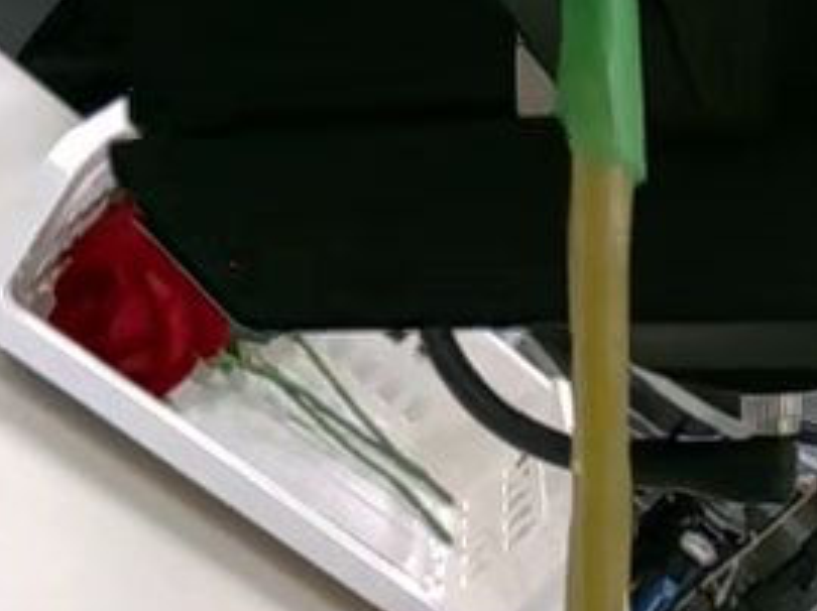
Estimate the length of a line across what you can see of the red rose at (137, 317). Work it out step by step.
Actual size ≈ 9.8 cm
Endpoints: (73, 242), (185, 373)
Size in pixels = √((185 - 73)² + (373 - 242)²) = 172 px
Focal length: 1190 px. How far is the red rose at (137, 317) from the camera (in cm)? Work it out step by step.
Depth = focal length · actual size / size in pixels = 1190 · 9.8 / 172 = 67.8 cm
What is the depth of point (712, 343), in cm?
14.0
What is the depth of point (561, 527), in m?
0.737
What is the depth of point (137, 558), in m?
0.587
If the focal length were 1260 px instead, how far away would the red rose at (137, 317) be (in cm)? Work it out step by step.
Depth = focal length · actual size / size in pixels = 1260 · 9.8 / 172 = 71.8 cm
